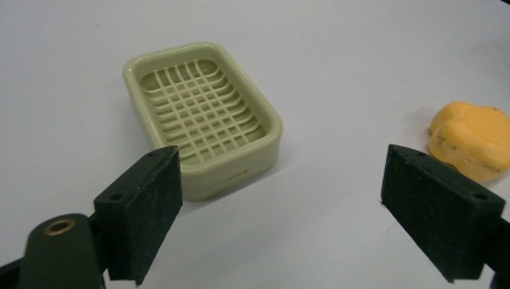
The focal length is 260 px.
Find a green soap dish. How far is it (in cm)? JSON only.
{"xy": [206, 111], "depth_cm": 19.9}
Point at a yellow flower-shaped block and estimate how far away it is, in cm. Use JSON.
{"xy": [469, 128], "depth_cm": 19.1}
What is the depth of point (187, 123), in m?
0.193
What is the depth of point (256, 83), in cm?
24.9
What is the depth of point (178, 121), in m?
0.191
